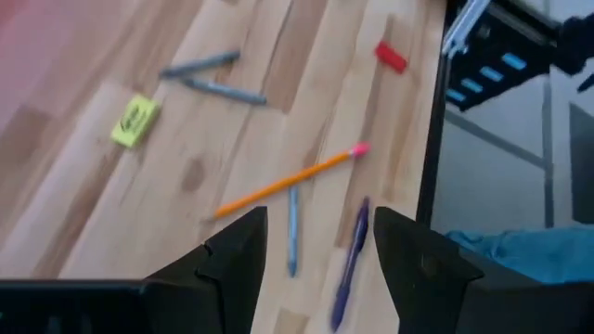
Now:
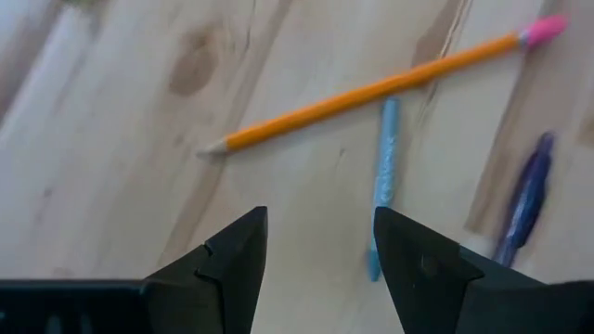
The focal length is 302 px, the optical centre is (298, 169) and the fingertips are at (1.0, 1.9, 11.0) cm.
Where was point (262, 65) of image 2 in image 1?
[229, 174]
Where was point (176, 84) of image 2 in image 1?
[186, 186]
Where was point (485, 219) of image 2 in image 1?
[344, 240]
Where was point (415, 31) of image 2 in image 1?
[301, 152]
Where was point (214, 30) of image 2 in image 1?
[204, 157]
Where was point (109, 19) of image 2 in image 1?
[148, 154]
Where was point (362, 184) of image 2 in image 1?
[283, 228]
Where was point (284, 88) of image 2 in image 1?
[241, 185]
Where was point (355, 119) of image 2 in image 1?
[277, 197]
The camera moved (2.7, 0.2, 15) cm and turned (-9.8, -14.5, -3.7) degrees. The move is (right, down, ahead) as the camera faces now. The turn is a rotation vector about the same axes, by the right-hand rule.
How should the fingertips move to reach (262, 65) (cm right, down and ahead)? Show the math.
Match in image 1: (229, 174)
Lens distortion: small
With the camera's turn undone = (229, 174) rotated by (9.8, 14.5, 3.7) degrees = (308, 120)
Shift in y = 120 - 65 = 55 px
Pixels from centre = 120 - 169 = -49 px
Depth = (focal length × move down - pixels from centre × move ahead) / shift = (302 × 0.2 - (-49) × 15) / 55 = (60.4 - (-735)) / 55 = 795.4 / 55 = 14.5 cm
Right of the camera = (x - centre x) × depth / focal length = (262 - 298) × 14.5 / 302 = -1.7 cm
Down from the camera = (y - centre y) × depth / focal length = (65 - 169) × 14.5 / 302 = -5.0 cm
From the fingertips = (right, down, depth) - fingertips = (-1.7, -5.0, 14.5) - (1.0, 1.9, 11.0) = (-2.7, -6.9, 3.5) cm
Between the fingers? no
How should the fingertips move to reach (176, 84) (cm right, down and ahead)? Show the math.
Match in image 1: (186, 186)
Lens distortion: small
With the camera's turn undone = (186, 186) rotated by (9.8, 14.5, 3.7) degrees = (268, 130)
Shift in x = 268 - 176 = 92 px
Pixels from centre = 268 - 298 = -30 px
Depth = (focal length × move right - pixels from centre × move ahead) / shift = (302 × 2.7 - (-30) × 15) / 92 = (815.4 - (-450)) / 92 = 1265.4 / 92 = 13.8 cm
Right of the camera = (x - centre x) × depth / focal length = (176 - 298) × 13.8 / 302 = -5.6 cm
Down from the camera = (y - centre y) × depth / focal length = (84 - 169) × 13.8 / 302 = -3.9 cm
From the fingertips = (right, down, depth) - fingertips = (-5.6, -3.9, 13.8) - (1.0, 1.9, 11.0) = (-6.6, -5.8, 2.8) cm
Between the fingers? no
